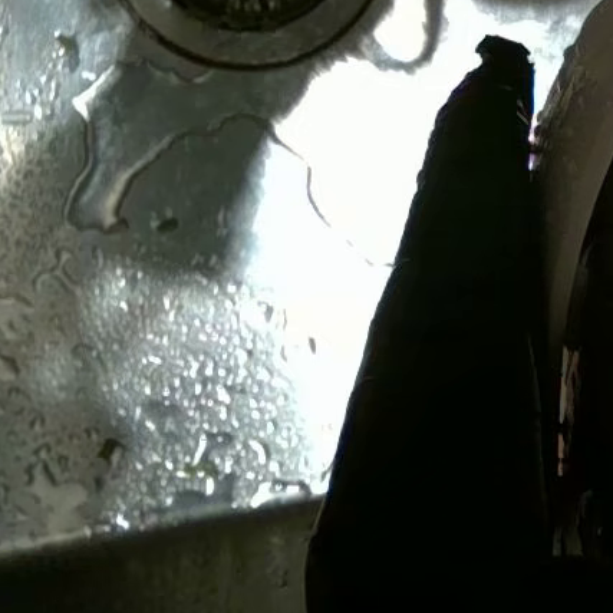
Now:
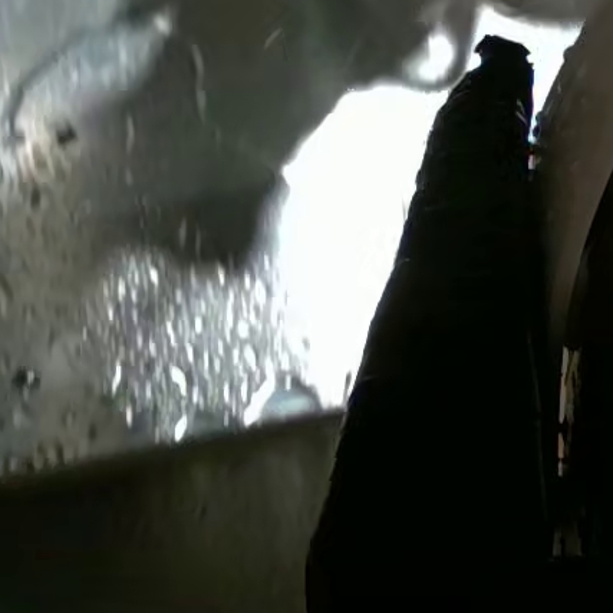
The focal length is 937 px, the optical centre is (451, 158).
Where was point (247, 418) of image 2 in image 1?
[319, 488]
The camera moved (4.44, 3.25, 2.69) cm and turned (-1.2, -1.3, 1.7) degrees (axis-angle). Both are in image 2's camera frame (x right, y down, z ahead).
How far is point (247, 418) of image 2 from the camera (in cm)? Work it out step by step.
In image 1: (319, 488)
Lens distortion: small
With the camera's turn undone = (319, 488) rotated by (1.2, 1.3, -1.7) degrees = (351, 469)
Disparity in x = 351 - 247 = 104 px
Pixels from centre = 351 - 451 = -100 px
Depth = (focal length * move right - pixels from centre * move ahead) / disparity = (937 * 4.44 - (-100) * 2.69) / 104 = (4160.28 - (-269)) / 104 = 4429.28 / 104 = 42.6 cm
